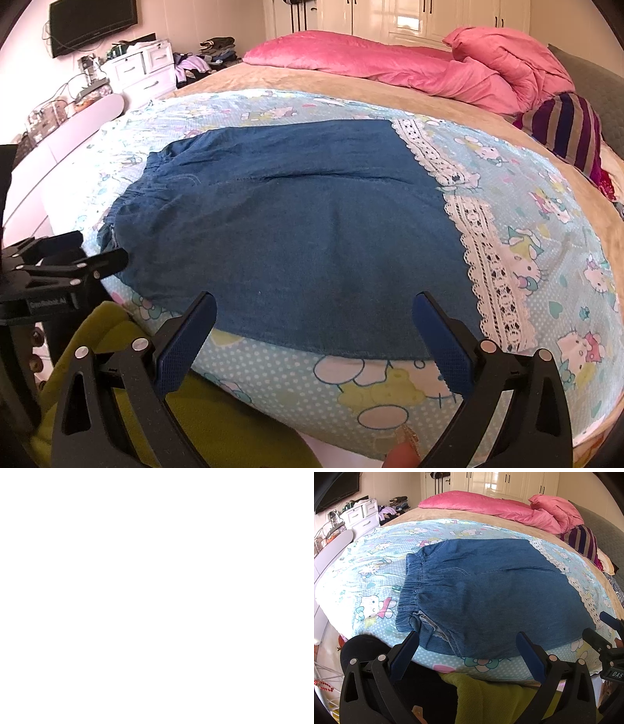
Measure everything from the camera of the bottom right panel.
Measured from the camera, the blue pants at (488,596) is 21.2 centimeters away.
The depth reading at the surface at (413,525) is 50.3 centimeters.
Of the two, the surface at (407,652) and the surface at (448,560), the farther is the surface at (448,560).
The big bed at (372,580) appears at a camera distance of 23.1 centimeters.
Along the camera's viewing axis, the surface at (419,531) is 43.6 centimeters out.
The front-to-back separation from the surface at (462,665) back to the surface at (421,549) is 11.6 centimeters.
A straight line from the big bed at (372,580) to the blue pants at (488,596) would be 28.7 centimeters long.
